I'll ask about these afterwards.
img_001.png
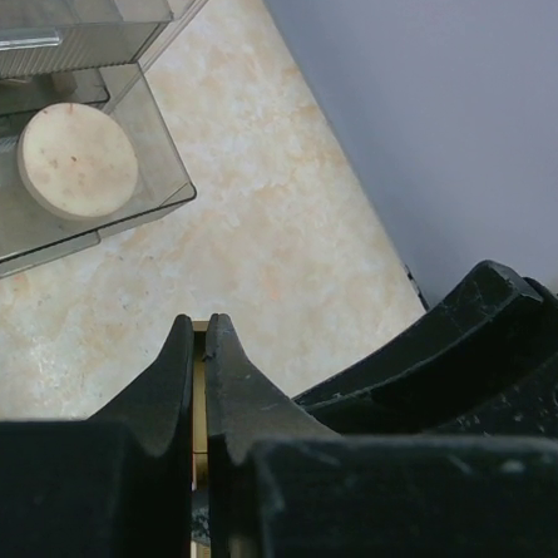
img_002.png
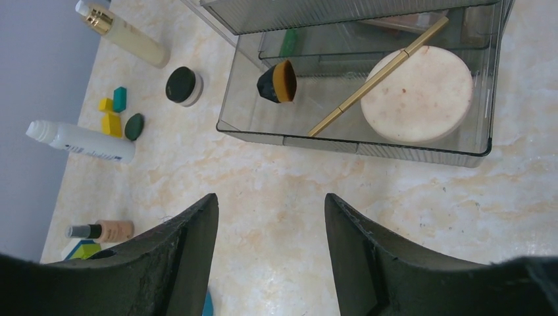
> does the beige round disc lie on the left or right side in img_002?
Right.
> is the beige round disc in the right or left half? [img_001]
Left.
